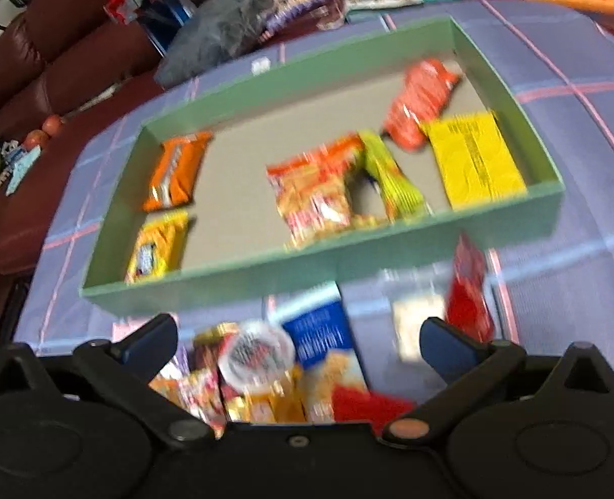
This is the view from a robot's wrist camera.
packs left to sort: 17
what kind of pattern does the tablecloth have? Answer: plaid with stripes
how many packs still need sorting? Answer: 17 packs
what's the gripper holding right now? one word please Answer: nothing
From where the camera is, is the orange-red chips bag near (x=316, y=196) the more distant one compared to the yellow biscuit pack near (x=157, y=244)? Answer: No
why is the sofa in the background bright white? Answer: it isn't white, the sofa is a dark reddish brown.
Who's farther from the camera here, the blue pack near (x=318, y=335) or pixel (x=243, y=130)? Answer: Pixel (x=243, y=130)
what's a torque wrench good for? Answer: it tightens bolts to a set amount of torque so they're not too loose or too tight.
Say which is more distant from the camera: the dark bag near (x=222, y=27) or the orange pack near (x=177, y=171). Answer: The dark bag
